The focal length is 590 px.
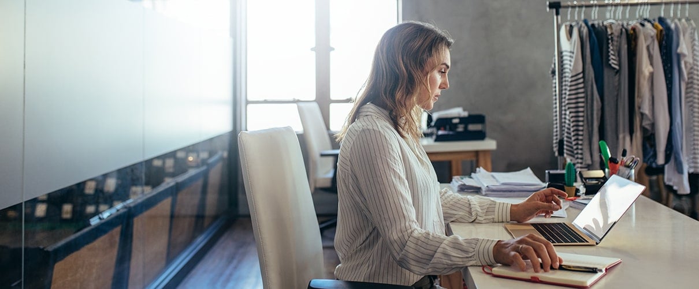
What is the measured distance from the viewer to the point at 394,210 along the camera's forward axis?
3.80 ft

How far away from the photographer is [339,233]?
1354mm

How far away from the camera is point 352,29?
4.96 metres

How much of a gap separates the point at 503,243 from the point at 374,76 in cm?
53

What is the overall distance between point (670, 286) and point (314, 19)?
422 cm

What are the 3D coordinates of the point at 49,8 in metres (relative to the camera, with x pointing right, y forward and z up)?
(-0.83, 1.64, 0.37)

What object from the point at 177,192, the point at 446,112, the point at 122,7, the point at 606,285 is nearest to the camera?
the point at 606,285

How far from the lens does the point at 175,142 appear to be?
116 inches

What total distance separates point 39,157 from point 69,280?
443 mm

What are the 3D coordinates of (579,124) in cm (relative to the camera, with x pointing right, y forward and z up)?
(130, 336, 11)

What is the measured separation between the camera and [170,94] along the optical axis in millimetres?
2828

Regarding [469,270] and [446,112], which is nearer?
[469,270]

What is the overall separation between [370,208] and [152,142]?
1.64 meters

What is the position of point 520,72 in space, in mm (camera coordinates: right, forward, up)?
(1352, 4703, 567)

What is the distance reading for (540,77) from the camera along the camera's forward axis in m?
4.69

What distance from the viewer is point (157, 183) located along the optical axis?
8.89 ft

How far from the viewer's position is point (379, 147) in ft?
4.00

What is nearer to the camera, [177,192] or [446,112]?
[177,192]

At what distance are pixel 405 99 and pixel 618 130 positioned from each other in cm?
241

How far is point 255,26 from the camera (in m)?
4.99

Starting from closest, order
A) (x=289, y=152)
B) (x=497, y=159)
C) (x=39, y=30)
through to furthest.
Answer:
(x=289, y=152)
(x=39, y=30)
(x=497, y=159)

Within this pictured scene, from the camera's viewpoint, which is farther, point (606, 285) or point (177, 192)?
point (177, 192)

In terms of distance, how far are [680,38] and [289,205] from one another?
2.87 m
